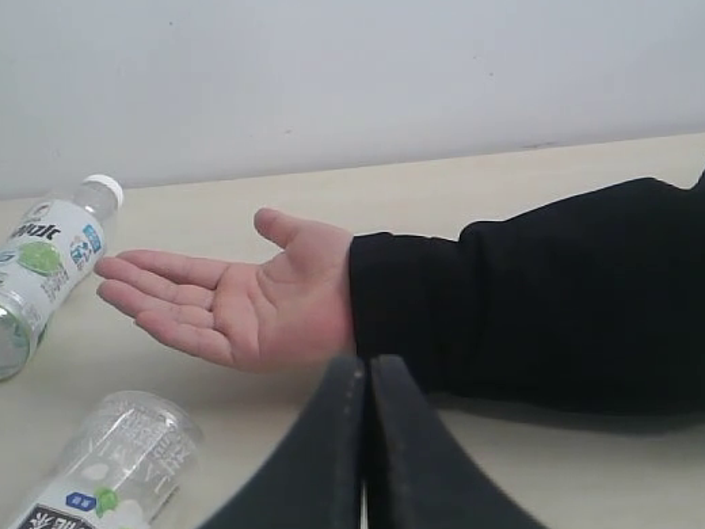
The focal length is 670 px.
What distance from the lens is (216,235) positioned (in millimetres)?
583

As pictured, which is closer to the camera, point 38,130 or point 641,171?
point 641,171

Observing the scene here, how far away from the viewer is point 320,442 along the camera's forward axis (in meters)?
0.09

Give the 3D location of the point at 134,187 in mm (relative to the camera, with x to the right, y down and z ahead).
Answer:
(-230, -81, 709)

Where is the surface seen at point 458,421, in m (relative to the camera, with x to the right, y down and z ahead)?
(0.058, 0.085, 0.373)

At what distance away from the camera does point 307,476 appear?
3.15 inches

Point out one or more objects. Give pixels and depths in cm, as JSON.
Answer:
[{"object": "green-labelled bottle", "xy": [19, 280], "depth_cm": 41.1}, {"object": "pale wall", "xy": [365, 27], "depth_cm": 60.5}]

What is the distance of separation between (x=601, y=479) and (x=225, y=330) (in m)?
0.20

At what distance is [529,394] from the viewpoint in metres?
0.32

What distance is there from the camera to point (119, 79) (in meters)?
0.64

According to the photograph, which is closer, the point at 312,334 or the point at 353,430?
the point at 353,430

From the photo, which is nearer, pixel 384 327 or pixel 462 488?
pixel 462 488

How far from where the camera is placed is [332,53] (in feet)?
2.03

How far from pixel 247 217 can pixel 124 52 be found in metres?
0.20

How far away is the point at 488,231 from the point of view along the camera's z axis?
1.039ft

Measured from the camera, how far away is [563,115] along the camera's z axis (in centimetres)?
65.3

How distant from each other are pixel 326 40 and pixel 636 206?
39.6 centimetres

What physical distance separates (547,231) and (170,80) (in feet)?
1.50
